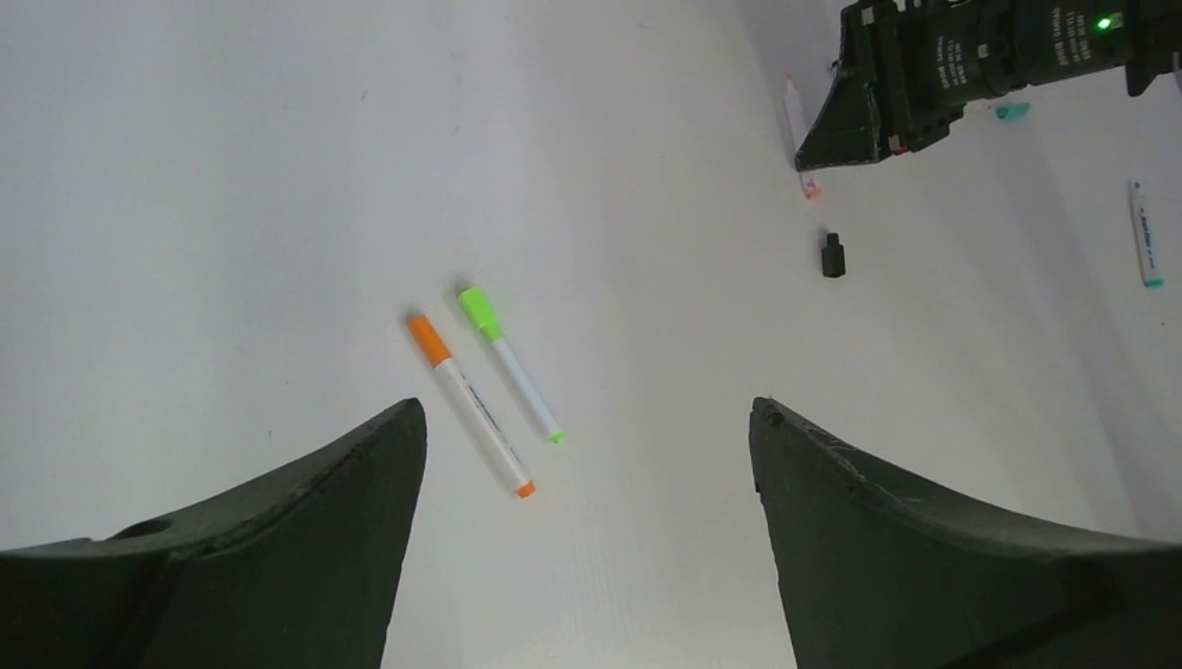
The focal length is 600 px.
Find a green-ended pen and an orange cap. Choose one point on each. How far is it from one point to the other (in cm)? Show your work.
Green-ended pen: pixel (478, 307), depth ≈ 36.1 cm
Orange cap: pixel (420, 326), depth ≈ 35.2 cm
Gap in the image plane ≈ 3.5 cm
Depth gap = 36.1 − 35.2 = 0.9 cm
Distance = √(gap in the image plane² + depth gap²) = √(3.5² + 0.9²) = 3.6 cm
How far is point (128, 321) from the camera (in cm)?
31.4
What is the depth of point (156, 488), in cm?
30.0
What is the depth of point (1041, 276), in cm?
52.5
